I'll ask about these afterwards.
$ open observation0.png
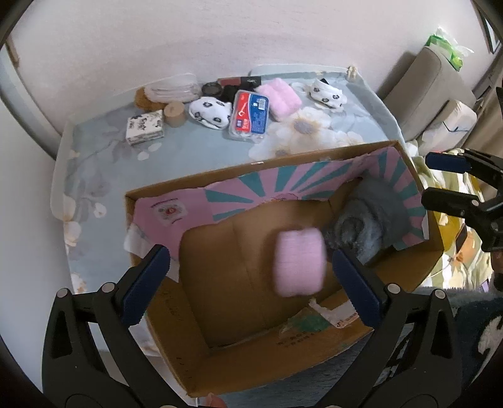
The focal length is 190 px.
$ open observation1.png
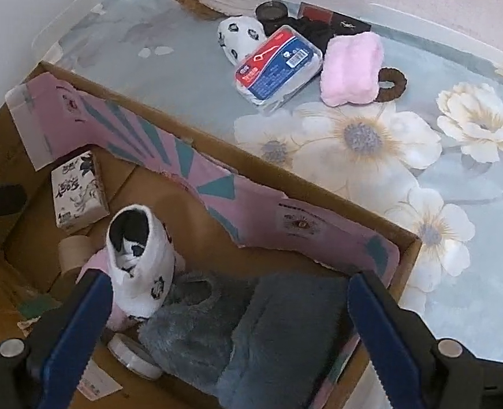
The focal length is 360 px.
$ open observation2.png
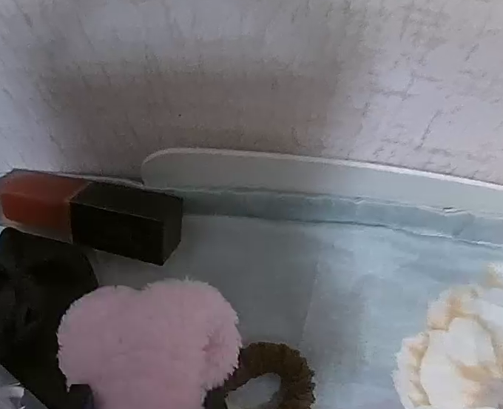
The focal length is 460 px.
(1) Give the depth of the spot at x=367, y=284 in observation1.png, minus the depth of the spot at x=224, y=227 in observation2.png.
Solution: -73 mm
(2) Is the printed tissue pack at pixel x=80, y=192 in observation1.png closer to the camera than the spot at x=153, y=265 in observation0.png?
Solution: No
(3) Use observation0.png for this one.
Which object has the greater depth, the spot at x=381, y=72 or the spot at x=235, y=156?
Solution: The spot at x=381, y=72
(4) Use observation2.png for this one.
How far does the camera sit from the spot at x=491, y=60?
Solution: Approx. 120 mm
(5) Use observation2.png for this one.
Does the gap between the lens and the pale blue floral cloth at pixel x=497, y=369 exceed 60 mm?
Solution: Yes
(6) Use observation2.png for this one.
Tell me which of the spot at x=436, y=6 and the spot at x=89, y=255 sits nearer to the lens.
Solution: The spot at x=436, y=6
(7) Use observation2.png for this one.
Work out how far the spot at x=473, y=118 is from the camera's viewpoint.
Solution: Approx. 142 mm
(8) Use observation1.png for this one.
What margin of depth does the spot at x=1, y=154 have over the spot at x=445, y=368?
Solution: Approx. 173 mm
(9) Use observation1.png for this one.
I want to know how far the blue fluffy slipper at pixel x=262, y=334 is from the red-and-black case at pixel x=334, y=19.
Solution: Approx. 304 mm
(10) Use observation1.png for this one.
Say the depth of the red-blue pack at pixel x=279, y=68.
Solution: Approx. 282 mm
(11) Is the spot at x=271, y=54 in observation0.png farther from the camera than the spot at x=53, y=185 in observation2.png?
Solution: Yes
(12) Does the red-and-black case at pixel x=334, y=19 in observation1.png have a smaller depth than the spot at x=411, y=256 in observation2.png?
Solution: No
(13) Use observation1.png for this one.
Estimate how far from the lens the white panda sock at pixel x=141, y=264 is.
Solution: Approx. 191 mm
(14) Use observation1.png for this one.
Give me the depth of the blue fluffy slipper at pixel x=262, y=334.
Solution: Approx. 187 mm
